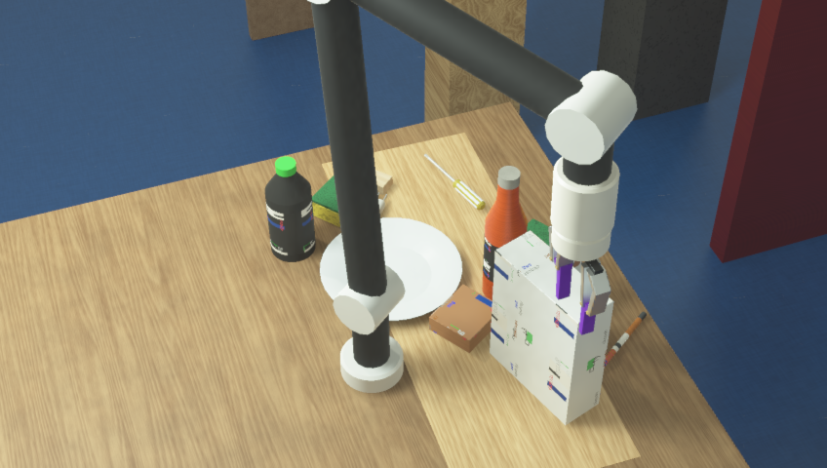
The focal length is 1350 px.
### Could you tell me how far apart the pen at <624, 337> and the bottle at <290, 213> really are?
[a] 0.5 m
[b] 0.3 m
a

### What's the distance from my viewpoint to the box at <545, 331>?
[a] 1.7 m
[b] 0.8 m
a

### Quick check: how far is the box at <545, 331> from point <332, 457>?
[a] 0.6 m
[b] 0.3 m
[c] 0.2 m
b

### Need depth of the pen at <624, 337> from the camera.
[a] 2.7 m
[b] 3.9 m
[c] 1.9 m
c

